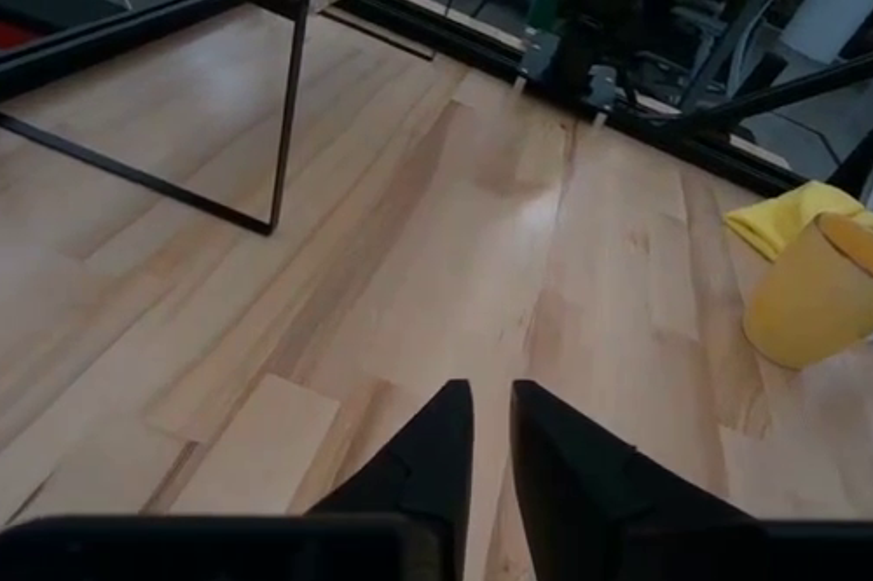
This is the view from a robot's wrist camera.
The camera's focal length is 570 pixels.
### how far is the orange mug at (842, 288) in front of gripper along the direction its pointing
The forward distance from the fingertips along the gripper's axis to the orange mug at (842, 288) is 278 millimeters.

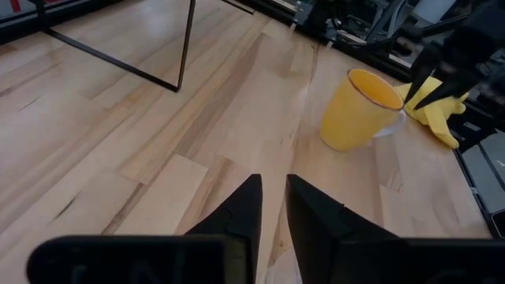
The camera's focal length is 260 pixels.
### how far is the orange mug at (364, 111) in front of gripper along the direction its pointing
The forward distance from the fingertips along the gripper's axis to the orange mug at (364, 111) is 225 millimeters.

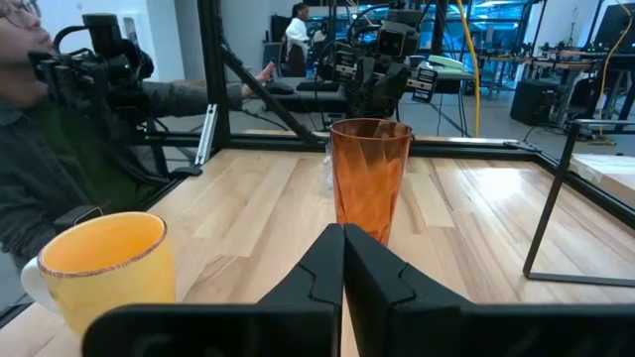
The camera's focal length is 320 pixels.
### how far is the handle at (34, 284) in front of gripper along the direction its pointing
The forward distance from the fingertips along the gripper's axis to the handle at (34, 284) is 109 millimeters.

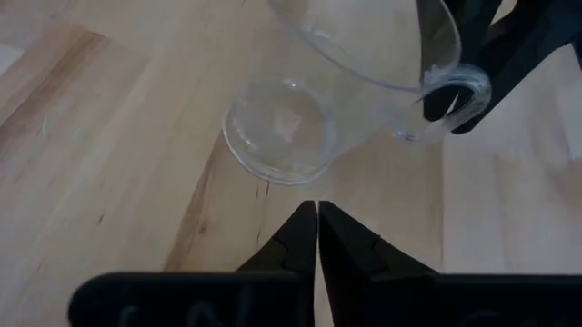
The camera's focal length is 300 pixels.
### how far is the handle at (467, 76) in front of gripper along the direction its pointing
The forward distance from the fingertips along the gripper's axis to the handle at (467, 76) is 10 millimeters.

